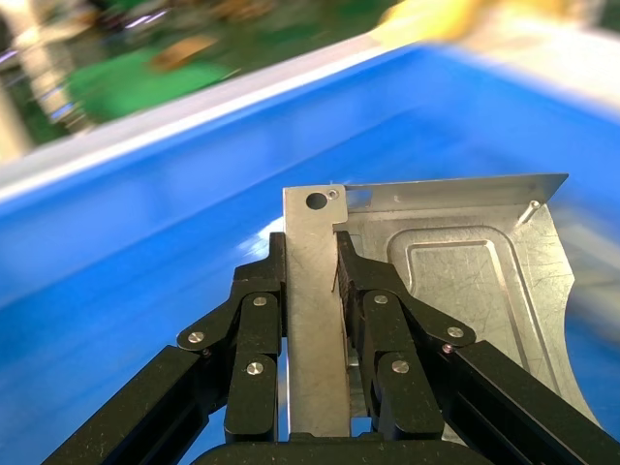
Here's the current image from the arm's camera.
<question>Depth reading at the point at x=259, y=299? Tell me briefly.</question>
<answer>The camera is separated from the point at x=259, y=299 by 12.3 centimetres.</answer>
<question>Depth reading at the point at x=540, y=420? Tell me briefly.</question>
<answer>The camera is separated from the point at x=540, y=420 by 8.5 centimetres.</answer>
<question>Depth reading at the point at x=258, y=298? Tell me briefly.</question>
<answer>The camera is separated from the point at x=258, y=298 by 12.3 centimetres.</answer>
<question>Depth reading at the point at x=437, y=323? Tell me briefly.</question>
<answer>The camera is separated from the point at x=437, y=323 by 11.5 centimetres.</answer>
